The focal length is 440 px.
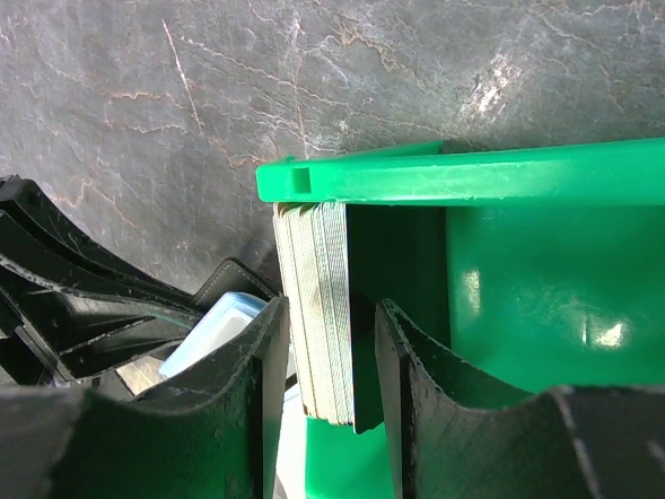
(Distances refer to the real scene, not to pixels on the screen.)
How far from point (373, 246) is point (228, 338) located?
124mm

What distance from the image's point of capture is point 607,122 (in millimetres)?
137

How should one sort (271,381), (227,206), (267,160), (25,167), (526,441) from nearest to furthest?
(526,441) → (271,381) → (267,160) → (227,206) → (25,167)

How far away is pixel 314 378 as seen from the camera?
0.508 feet

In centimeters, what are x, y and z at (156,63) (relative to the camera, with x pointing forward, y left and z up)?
(26.8, 10.6, 11.2)

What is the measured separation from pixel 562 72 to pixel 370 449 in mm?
147

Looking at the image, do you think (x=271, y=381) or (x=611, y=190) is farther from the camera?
(x=271, y=381)

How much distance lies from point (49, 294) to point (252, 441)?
0.613ft

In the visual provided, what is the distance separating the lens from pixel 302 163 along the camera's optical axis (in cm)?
12.0

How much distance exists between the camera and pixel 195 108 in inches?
10.11

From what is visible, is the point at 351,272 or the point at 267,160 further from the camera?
the point at 267,160

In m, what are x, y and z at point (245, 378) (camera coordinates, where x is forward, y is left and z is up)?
(0.084, 0.017, -0.025)

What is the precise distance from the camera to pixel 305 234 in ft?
0.456

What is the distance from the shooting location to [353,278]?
0.135 meters

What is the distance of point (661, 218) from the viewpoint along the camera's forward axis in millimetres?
130

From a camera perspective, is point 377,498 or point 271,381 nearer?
point 271,381

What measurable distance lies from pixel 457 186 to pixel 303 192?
0.045 meters

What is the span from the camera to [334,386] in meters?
0.149

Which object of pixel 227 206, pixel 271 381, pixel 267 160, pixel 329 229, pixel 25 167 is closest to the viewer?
pixel 271 381

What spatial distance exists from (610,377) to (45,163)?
459 mm

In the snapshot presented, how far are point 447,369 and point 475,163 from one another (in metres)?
0.042

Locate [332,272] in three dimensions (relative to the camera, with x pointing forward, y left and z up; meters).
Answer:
(0.137, 0.000, -0.007)

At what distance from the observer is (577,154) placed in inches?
3.12
